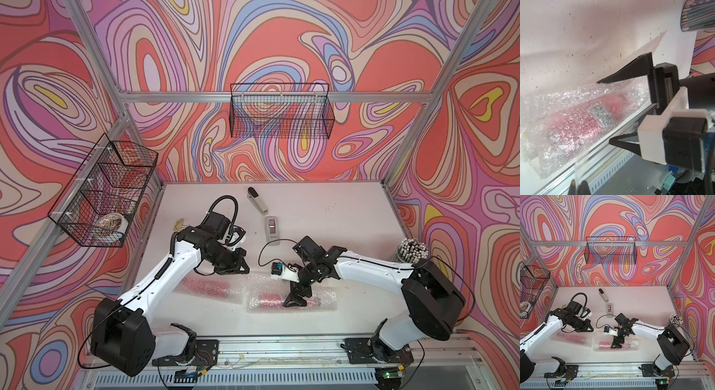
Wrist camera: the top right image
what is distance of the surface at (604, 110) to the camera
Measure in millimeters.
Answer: 246 millimeters
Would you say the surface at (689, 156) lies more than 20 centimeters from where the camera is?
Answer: no
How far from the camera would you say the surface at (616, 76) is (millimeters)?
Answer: 214 millimeters
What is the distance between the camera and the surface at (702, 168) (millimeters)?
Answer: 133 millimeters
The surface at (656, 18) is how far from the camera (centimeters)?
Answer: 39.3 centimeters
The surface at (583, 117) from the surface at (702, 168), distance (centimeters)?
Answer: 14.5 centimeters
